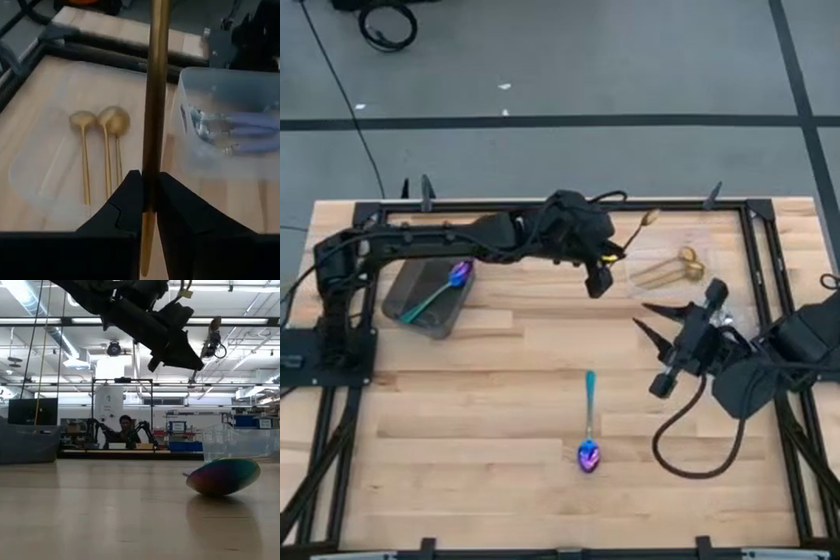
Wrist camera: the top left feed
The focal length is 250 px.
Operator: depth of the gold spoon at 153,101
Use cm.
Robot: 8 cm
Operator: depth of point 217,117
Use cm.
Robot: 41 cm
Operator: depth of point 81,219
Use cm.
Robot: 29 cm
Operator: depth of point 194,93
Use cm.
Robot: 44 cm
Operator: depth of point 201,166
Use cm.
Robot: 36 cm
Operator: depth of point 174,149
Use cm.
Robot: 37 cm
